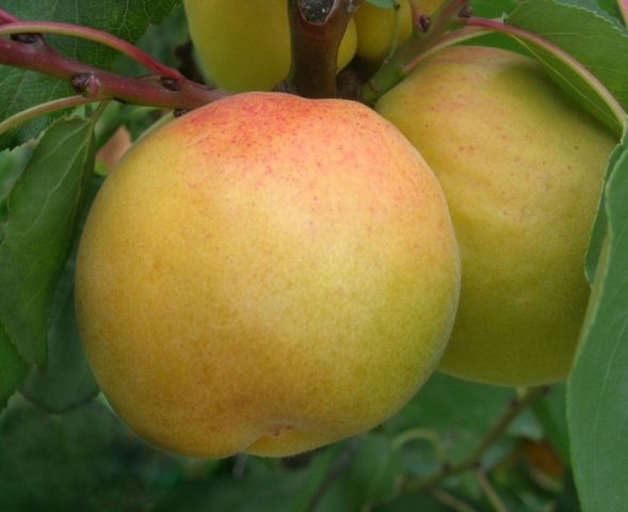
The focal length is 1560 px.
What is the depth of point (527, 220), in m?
0.212
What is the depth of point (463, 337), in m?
0.221
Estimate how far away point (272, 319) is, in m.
0.189
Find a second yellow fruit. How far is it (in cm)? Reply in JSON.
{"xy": [509, 204], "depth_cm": 21.2}
